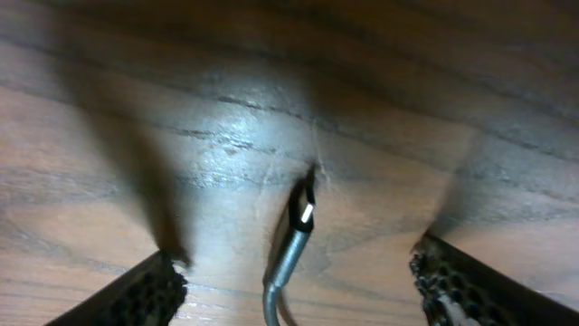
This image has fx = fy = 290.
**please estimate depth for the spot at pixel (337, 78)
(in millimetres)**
57

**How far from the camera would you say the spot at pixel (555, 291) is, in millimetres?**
128

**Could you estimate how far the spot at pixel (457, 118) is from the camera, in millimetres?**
65

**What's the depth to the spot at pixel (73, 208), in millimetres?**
80

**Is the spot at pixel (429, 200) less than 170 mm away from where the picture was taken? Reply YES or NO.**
YES

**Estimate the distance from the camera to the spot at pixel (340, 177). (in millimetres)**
76

